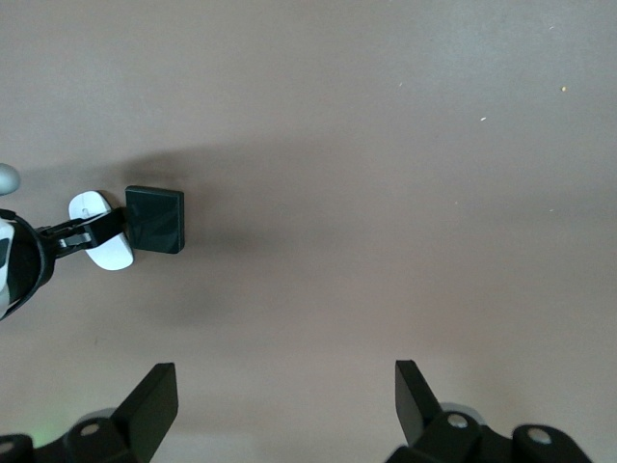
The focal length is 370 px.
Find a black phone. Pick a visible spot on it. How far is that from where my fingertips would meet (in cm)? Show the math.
Where the fingertips would meet: at (286, 368), depth ≈ 16.4 cm
Black phone: at (155, 209), depth ≈ 46.6 cm
Ahead = object depth - fingertip depth = 46.6 - 16.4 = 30.2 cm
Right of the fingertips ≈ -18.4 cm
Down from the fingertips ≈ -8.9 cm
Straight-line distance = √(ahead² + right² + down²) = √(30.2² + (-18.4)² + (-8.9)²) = 36.5 cm
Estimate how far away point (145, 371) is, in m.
0.583
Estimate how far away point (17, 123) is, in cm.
46.6
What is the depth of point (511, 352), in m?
0.498
